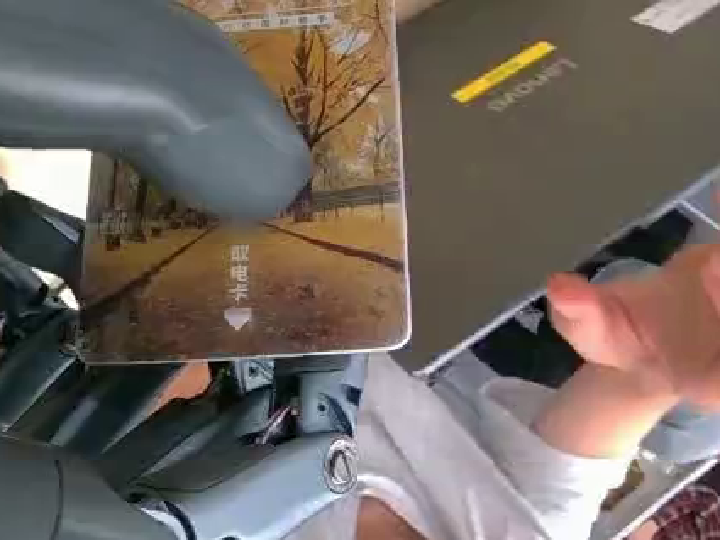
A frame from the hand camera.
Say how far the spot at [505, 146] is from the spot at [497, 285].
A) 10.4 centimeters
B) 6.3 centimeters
A) 10.4 centimeters
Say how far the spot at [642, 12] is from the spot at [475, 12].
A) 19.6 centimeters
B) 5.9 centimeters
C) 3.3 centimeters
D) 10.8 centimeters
D) 10.8 centimeters
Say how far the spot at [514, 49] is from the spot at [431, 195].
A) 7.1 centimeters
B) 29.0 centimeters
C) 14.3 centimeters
C) 14.3 centimeters
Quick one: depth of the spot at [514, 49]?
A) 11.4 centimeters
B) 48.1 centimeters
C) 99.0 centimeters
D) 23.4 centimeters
B) 48.1 centimeters
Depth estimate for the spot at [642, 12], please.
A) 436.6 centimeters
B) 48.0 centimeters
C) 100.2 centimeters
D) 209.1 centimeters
B) 48.0 centimeters
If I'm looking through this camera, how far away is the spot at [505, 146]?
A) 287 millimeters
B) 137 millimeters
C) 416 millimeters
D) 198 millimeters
C) 416 millimeters
